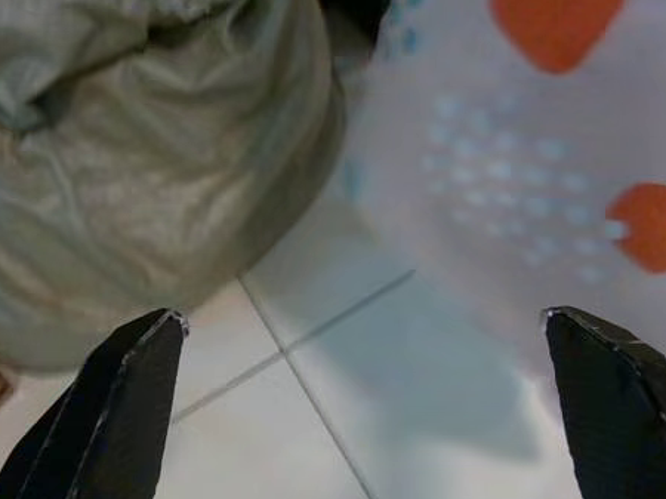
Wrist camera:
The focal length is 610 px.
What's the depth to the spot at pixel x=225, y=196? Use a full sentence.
From the lens, the spot at pixel x=225, y=196 is about 71 cm away.
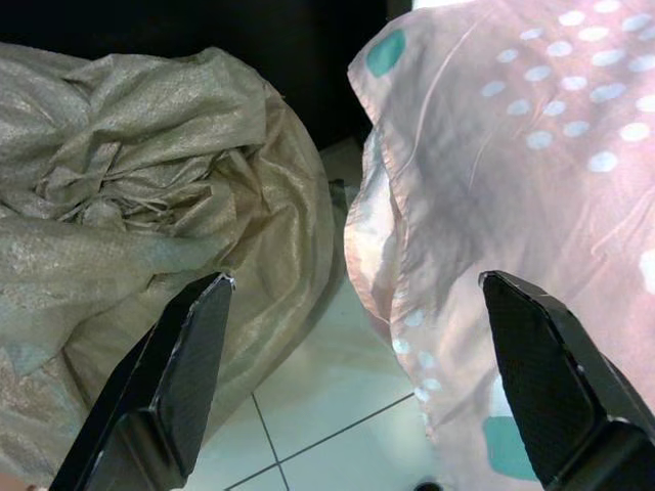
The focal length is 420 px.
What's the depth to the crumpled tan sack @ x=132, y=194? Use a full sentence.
From the lens, the crumpled tan sack @ x=132, y=194 is about 37 cm away.
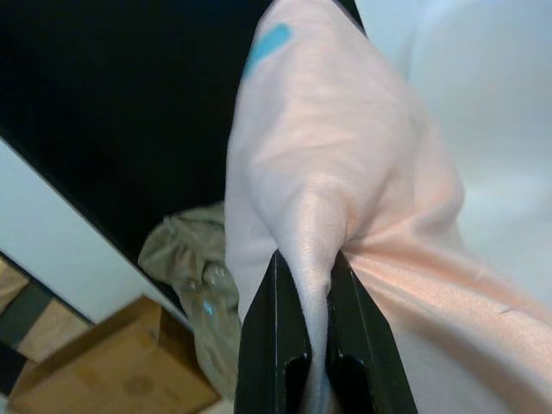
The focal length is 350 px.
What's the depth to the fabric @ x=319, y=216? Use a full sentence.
From the lens, the fabric @ x=319, y=216 is about 9 cm away.
